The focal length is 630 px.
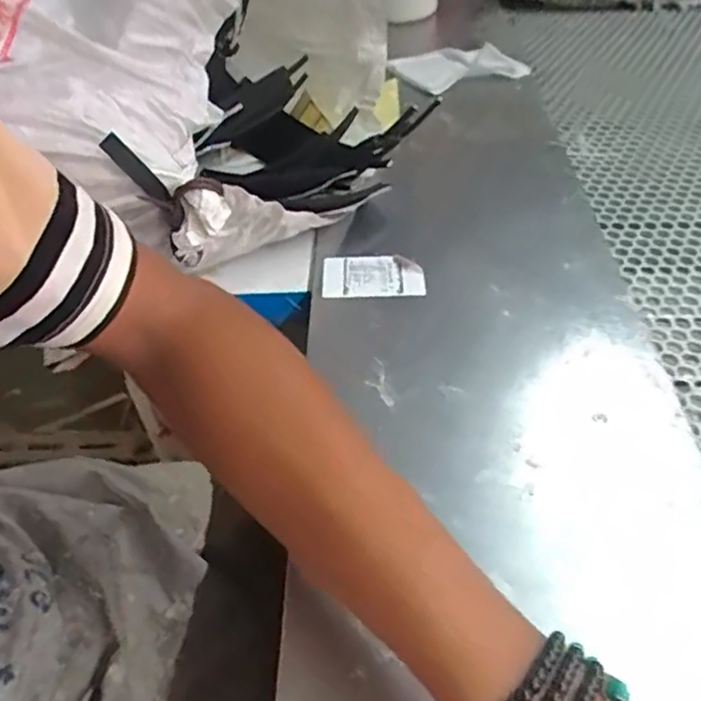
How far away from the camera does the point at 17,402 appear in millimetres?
1431

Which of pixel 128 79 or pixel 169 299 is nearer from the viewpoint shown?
pixel 169 299

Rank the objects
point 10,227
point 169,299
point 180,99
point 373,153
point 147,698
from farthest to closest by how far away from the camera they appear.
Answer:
point 373,153
point 180,99
point 147,698
point 169,299
point 10,227

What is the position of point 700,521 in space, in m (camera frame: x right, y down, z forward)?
(0.195, 0.095, 0.351)

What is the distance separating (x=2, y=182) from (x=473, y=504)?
0.283 m

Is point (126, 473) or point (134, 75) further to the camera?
point (126, 473)

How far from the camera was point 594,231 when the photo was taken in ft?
1.863

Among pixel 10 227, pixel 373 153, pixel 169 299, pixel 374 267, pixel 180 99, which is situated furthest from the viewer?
pixel 373 153

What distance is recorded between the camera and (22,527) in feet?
1.388

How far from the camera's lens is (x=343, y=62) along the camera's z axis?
61.8 centimetres

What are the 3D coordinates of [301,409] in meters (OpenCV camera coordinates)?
(-0.022, 0.026, 0.280)

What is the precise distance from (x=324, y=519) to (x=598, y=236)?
42.8cm

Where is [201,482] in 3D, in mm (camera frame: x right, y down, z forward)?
(-123, 108, 518)

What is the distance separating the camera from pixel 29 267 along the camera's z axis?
25.5cm

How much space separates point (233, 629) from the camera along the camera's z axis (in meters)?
0.430

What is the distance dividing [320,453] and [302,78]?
0.492 metres

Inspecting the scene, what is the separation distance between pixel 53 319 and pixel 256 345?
0.089m

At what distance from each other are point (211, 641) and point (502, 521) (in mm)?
220

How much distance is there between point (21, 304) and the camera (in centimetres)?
26.1

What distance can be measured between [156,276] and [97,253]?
0.109 feet

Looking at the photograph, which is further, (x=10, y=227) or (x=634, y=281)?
(x=634, y=281)

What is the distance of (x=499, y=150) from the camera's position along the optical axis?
0.680 m

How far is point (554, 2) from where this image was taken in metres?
1.101
